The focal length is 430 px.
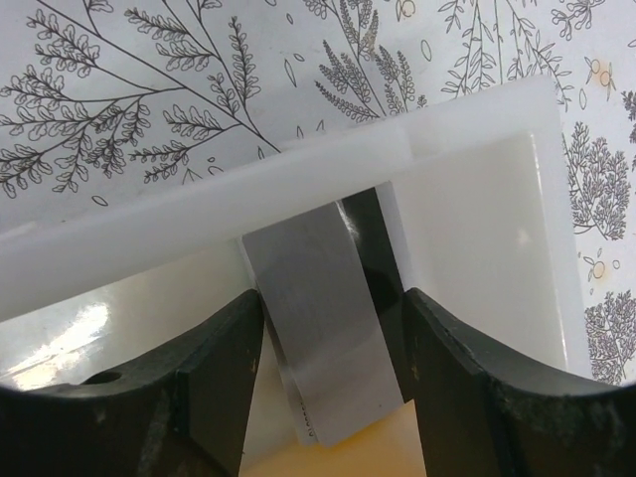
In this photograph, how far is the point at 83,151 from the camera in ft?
0.426

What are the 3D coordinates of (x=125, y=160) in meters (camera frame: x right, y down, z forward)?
(-0.059, -0.024, 0.134)

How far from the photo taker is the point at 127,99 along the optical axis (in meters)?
0.132

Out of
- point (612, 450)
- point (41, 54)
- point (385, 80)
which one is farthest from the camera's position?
point (385, 80)

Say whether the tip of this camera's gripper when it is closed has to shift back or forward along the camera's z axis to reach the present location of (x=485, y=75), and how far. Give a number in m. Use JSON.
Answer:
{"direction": "forward", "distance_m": 0.027}

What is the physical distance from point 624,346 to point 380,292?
18.1cm

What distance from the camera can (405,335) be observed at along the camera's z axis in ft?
0.481

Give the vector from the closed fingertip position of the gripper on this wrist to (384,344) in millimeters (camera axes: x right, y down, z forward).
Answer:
(19, 18, 3)

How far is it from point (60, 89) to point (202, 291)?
73 mm

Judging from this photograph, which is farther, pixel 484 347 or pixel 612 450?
pixel 484 347

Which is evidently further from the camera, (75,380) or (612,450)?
(75,380)

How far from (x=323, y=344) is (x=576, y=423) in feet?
0.344

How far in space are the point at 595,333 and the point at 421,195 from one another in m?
0.143

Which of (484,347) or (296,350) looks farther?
(296,350)

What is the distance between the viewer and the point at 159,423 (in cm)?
6.5

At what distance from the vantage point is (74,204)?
0.131 m

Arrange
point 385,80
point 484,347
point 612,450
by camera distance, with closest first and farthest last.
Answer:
point 612,450 → point 484,347 → point 385,80

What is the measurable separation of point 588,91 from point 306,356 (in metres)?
0.180

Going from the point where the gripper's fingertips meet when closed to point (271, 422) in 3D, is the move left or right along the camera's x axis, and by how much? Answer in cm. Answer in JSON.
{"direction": "left", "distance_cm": 2.2}

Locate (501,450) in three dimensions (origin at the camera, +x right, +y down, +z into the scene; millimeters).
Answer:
(27, 31, 62)

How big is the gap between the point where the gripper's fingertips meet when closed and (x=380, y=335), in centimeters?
2.3

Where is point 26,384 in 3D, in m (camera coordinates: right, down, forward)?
(-0.089, 0.044, 0.133)

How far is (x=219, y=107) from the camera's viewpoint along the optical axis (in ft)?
0.464

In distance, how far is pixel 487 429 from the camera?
0.219ft

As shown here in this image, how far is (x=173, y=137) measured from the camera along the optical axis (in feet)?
0.452

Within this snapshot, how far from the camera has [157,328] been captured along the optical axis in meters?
0.142

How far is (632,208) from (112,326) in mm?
251
